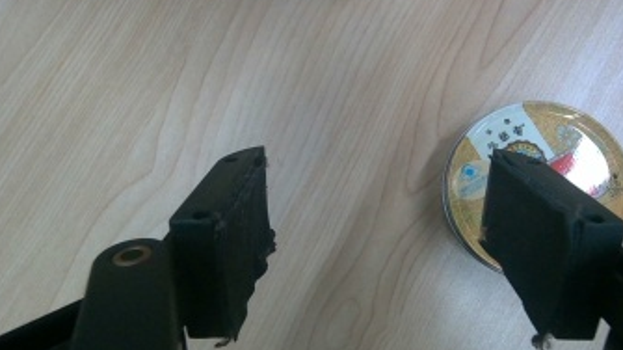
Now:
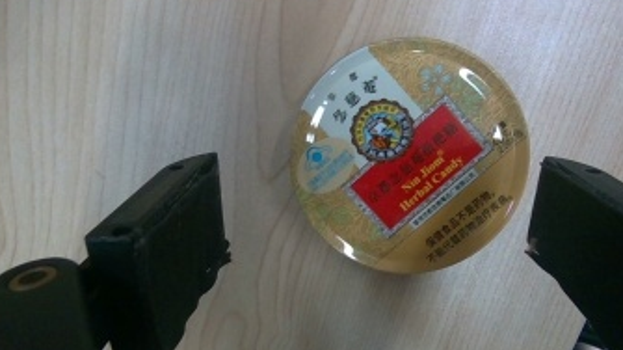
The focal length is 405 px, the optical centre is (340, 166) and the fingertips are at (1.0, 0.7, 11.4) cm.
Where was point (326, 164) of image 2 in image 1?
[475, 179]
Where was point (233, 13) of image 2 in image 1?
[413, 70]
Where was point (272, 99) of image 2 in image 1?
[427, 133]
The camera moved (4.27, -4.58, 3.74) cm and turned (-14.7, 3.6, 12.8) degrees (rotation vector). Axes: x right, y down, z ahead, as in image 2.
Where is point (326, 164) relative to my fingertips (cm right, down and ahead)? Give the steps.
Match in image 1: (475, 179)
Lens distortion: small
Corrected for the turn = (475, 179) rotated by (14.7, -3.6, -12.8) degrees = (439, 47)
Shift in y = 47 - 164 = -117 px
Pixels from centre = 47 - 166 = -119 px
Depth = (focal length · move down - pixels from centre · move ahead) / shift = (405 · (-4.58) - (-119) · 3.74) / (-117) = (-1854.9 - (-445.06)) / (-117) = -1409.84 / (-117) = 12.0 cm
Right of the camera = (x - centre x) · depth / focal length = (326 - 340) · 12.0 / 405 = -0.4 cm
Down from the camera = (y - centre y) · depth / focal length = (164 - 166) · 12.0 / 405 = -0.1 cm
From the fingertips = (right, down, depth) - fingertips = (-0.4, -0.1, 12.0) - (1.0, 0.7, 11.4) = (-1.4, -0.8, 0.6) cm
Would closing now pinch that exact spot? maybe
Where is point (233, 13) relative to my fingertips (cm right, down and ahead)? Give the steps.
Match in image 1: (413, 70)
Lens distortion: small
Corrected for the turn = (413, 70) rotated by (14.7, -3.6, -12.8) degrees = (356, -60)
Shift in x = 356 - 233 = 123 px
Pixels from centre = 356 - 340 = 16 px
Depth = (focal length · move right - pixels from centre · move ahead) / shift = (405 · 4.27 - 16 · 3.74) / 123 = (1729.35 - 59.84) / 123 = 1669.51 / 123 = 13.6 cm
Right of the camera = (x - centre x) · depth / focal length = (233 - 340) · 13.6 / 405 = -3.6 cm
Down from the camera = (y - centre y) · depth / focal length = (13 - 166) · 13.6 / 405 = -5.1 cm
From the fingertips = (right, down, depth) - fingertips = (-3.6, -5.1, 13.6) - (1.0, 0.7, 11.4) = (-4.6, -5.8, 2.2) cm
Would closing now pinch that exact spot? no
